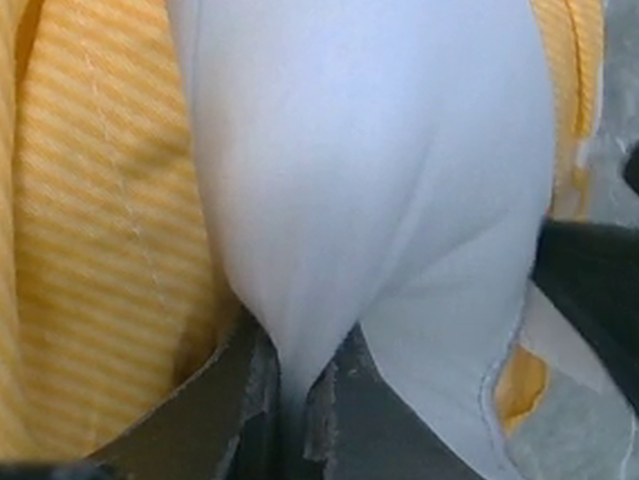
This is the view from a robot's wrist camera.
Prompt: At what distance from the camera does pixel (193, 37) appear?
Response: 12.7 centimetres.

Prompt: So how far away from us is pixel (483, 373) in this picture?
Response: 17.0 centimetres.

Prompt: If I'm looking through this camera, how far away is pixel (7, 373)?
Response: 11.1 centimetres.

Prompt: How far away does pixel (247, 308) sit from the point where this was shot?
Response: 12.8 centimetres.

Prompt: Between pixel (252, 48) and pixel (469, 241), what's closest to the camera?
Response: Pixel (252, 48).

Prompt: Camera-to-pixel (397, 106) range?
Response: 13.1 centimetres.

